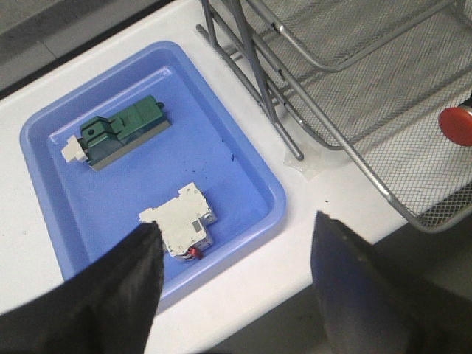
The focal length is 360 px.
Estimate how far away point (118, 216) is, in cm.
45.5
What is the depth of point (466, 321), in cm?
6.2
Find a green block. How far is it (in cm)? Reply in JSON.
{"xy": [122, 132], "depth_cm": 47.0}
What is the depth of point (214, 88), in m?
0.518
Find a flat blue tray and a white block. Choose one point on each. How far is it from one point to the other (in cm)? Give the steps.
Flat blue tray: pixel (269, 195), depth ≈ 40.6 cm
White block: pixel (181, 220), depth ≈ 39.6 cm
Difference in the image plane ≈ 10.1 cm
Depth difference = 40.6 − 39.6 = 1.0 cm
Total distance = √(difference in the image plane² + depth difference²) = √(10.1² + 1.0²) = 10.1 cm
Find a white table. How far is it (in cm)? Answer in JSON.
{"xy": [243, 276], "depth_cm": 39.3}
